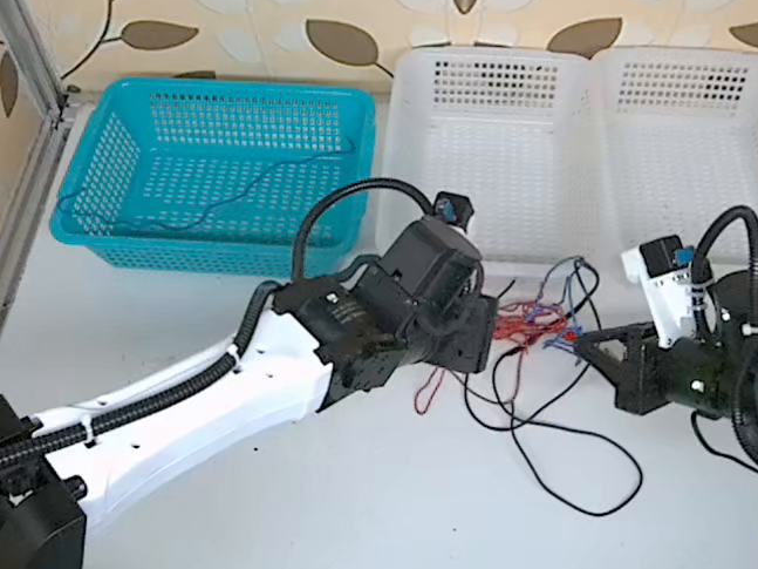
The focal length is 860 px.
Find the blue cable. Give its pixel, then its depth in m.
(272, 174), 1.143 m
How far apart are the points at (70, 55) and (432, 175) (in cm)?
54.3
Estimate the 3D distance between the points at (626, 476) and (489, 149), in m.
0.462
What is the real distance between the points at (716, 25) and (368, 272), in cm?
74.5
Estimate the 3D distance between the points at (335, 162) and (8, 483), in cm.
70.3
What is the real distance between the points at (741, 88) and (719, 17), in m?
0.099
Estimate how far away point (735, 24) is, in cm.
116.3
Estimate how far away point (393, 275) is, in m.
0.628
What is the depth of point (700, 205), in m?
1.105
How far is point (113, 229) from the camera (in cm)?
106.8
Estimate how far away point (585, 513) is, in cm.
86.3
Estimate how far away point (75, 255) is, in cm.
100.7
